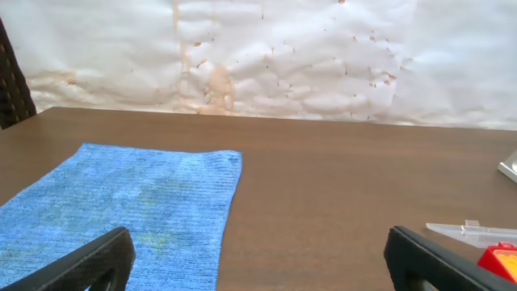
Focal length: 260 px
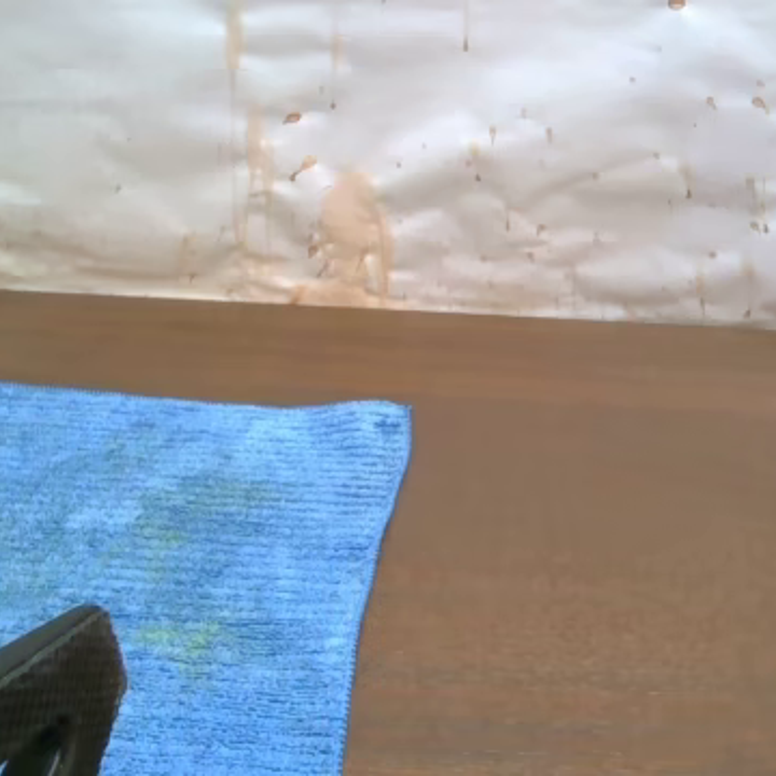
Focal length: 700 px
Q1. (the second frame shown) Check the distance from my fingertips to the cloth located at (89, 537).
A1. 12.2 inches

